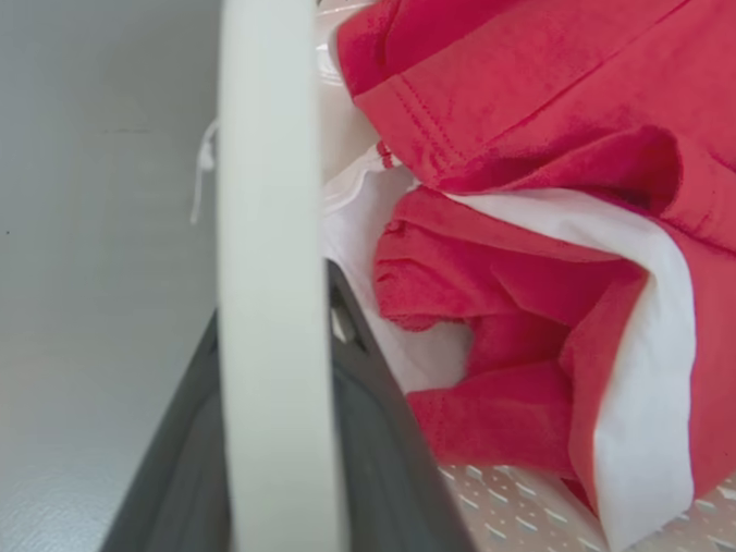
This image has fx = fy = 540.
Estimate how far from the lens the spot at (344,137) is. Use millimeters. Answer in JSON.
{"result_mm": 172}

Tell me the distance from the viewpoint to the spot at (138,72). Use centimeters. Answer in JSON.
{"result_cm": 17.9}

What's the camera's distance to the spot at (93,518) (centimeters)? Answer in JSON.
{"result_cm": 19.5}

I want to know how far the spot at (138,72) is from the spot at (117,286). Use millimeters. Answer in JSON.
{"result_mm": 80}

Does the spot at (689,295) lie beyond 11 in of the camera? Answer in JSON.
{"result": false}

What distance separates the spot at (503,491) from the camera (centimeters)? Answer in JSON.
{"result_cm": 18.3}

